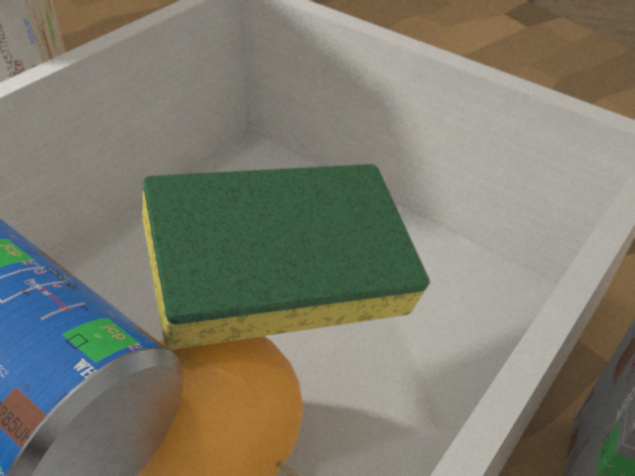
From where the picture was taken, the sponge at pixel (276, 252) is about 271 mm away.
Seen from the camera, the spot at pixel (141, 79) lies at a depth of 400 mm.
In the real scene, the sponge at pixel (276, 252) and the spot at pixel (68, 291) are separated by 85 mm, point to point.
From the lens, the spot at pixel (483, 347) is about 369 mm away.
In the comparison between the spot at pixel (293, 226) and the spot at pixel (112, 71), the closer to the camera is the spot at pixel (293, 226).
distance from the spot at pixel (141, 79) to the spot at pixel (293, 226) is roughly 180 mm
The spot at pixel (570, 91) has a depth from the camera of 574 mm.
